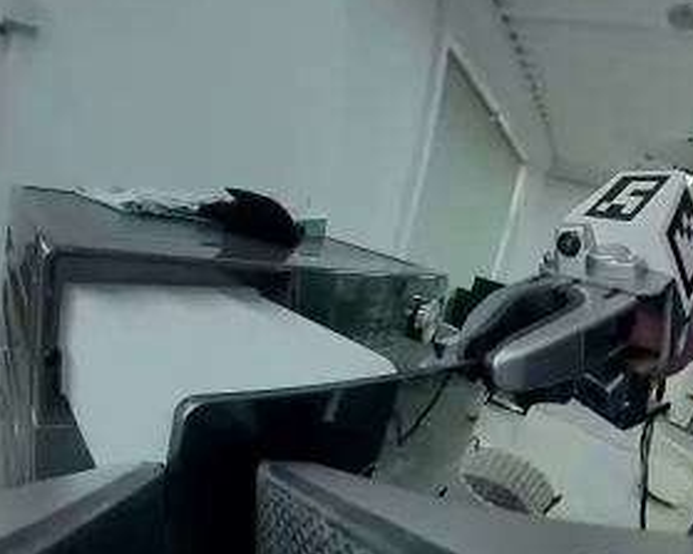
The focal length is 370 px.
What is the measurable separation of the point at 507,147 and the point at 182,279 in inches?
199.39

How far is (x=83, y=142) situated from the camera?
2.398 ft

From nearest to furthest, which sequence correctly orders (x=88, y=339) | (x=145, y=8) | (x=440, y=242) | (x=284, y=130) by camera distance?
(x=88, y=339) → (x=145, y=8) → (x=284, y=130) → (x=440, y=242)

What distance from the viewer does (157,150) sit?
36.05 inches

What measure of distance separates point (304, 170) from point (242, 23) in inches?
23.41

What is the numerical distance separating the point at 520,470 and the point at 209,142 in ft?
5.964

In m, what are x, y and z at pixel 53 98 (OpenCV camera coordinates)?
(-0.640, -0.434, 0.637)

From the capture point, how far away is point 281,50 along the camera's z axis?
3.948 feet

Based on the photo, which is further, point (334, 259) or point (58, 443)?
point (334, 259)

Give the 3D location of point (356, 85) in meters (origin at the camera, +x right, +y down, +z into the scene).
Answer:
(0.081, -0.839, 1.616)

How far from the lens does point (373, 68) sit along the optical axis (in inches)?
66.78

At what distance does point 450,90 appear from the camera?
9.066ft

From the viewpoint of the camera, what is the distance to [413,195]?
231.3 cm

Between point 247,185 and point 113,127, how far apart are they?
516mm

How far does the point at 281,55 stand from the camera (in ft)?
3.970

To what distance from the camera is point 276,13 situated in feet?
3.729

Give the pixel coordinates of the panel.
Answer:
[224,495]

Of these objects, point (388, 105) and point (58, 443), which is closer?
point (58, 443)
